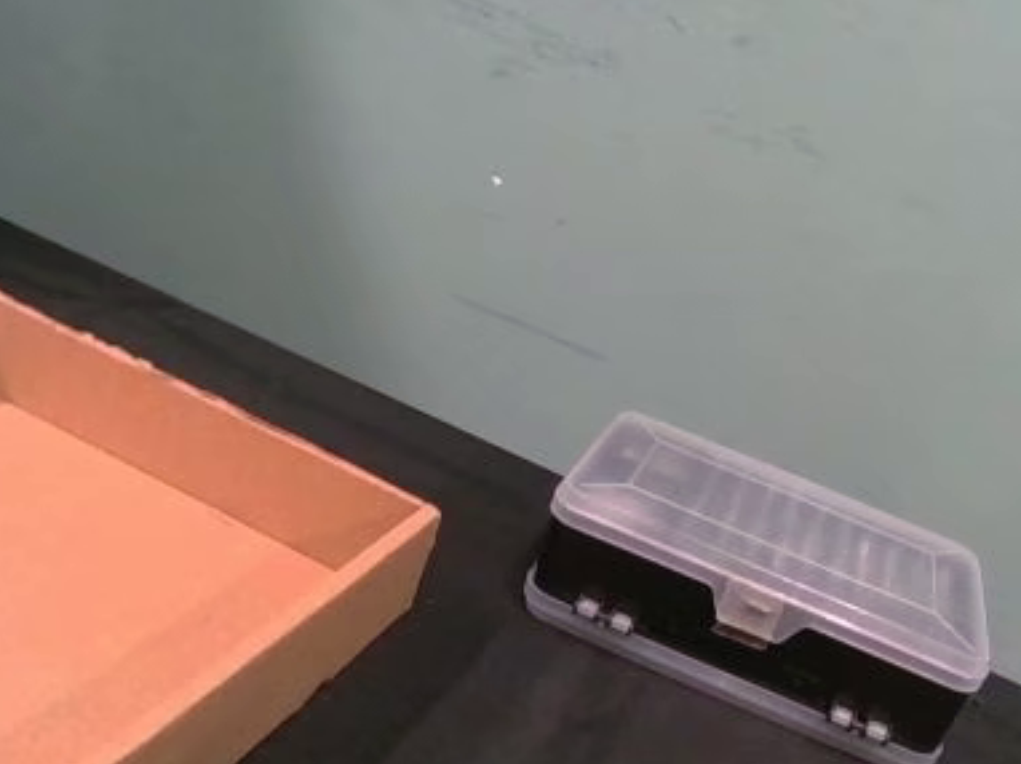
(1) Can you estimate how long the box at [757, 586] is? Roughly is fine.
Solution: around 15 cm
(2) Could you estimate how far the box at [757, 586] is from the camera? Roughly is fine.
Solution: around 34 cm
